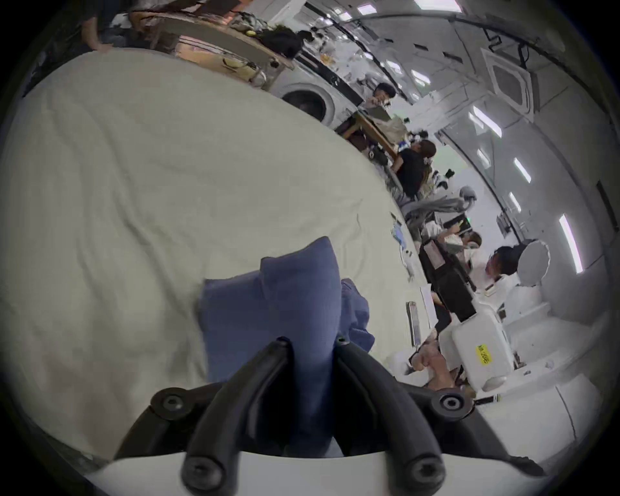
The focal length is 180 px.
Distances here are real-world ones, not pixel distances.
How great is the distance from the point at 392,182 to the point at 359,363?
147.4cm

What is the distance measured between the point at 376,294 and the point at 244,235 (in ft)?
1.174

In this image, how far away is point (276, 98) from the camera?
2.188 ft

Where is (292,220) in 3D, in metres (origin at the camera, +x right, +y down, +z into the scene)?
(-0.035, -0.056, 0.358)

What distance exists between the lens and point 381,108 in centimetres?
133.8

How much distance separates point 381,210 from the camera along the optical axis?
769 millimetres

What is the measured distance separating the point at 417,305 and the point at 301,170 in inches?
25.69

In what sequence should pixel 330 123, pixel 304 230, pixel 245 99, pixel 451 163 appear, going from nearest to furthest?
pixel 304 230, pixel 245 99, pixel 330 123, pixel 451 163

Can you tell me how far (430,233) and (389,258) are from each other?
5.163ft

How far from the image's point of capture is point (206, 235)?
0.755 ft

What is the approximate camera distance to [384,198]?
0.909 metres

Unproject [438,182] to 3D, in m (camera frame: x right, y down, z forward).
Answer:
(2.922, -1.504, 3.385)

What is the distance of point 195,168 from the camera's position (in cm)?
25.3

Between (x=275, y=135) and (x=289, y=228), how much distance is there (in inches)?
12.83

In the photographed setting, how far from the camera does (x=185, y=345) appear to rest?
0.513 feet

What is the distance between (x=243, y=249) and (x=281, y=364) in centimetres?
21.6

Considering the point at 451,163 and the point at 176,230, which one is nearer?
the point at 176,230

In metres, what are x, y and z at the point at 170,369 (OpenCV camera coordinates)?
(-0.151, 0.131, 0.132)

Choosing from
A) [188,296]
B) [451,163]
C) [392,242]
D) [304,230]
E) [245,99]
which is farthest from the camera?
[451,163]

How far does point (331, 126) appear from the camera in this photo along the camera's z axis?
118.5cm

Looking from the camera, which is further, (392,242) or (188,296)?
(392,242)

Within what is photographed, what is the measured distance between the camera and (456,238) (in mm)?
1539

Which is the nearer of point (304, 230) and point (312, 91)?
point (304, 230)
